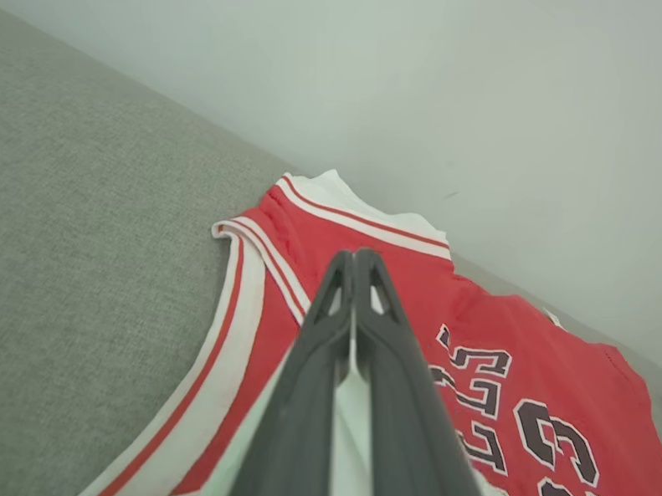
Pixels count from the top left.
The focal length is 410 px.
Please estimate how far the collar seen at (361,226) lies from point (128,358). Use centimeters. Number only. 18.2
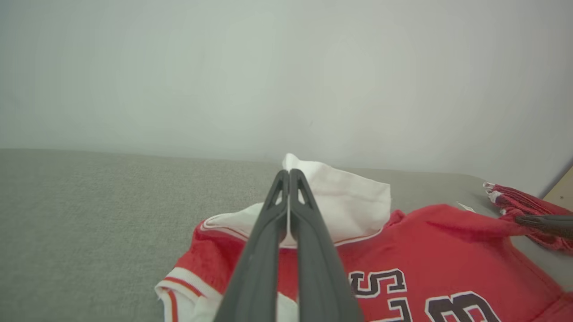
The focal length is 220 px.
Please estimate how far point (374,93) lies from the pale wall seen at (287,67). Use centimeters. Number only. 22.2
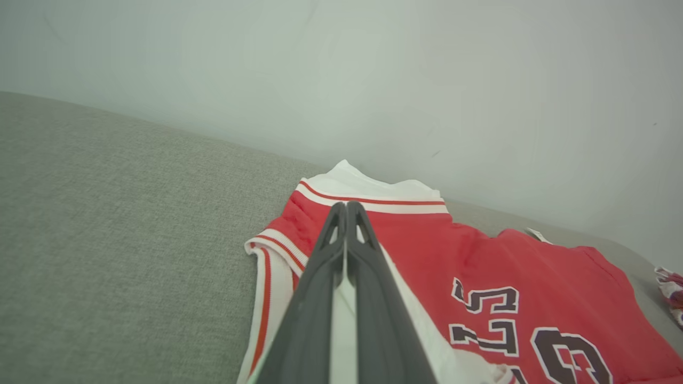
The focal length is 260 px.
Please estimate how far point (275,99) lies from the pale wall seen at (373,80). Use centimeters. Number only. 15.0
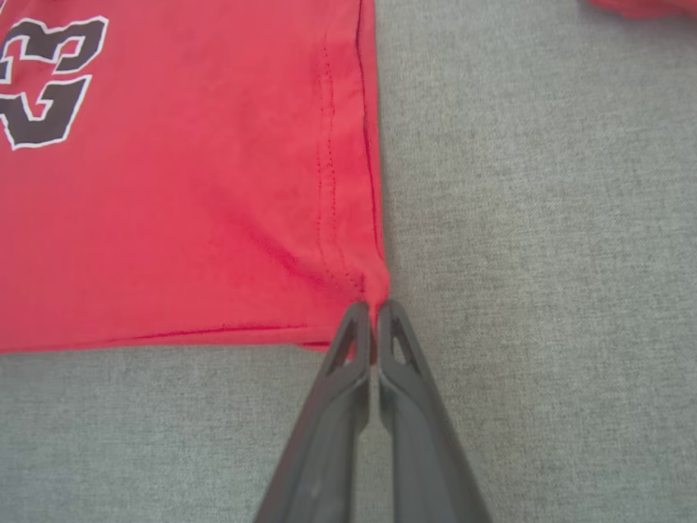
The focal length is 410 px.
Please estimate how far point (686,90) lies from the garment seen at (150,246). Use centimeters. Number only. 23.1
